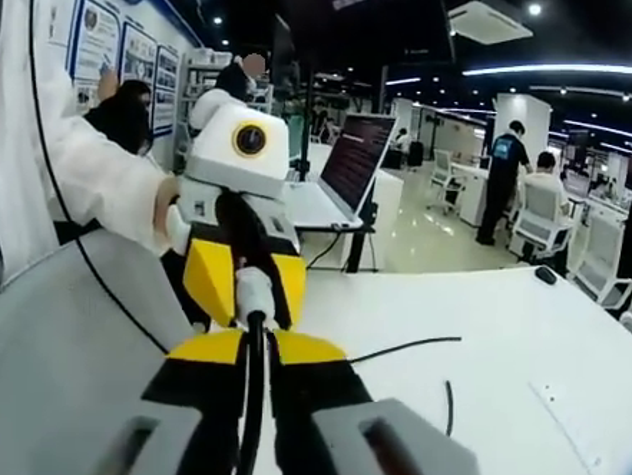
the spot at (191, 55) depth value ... 3.71 meters
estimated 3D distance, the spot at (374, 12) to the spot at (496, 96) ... 6.26 meters
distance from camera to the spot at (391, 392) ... 0.42 meters
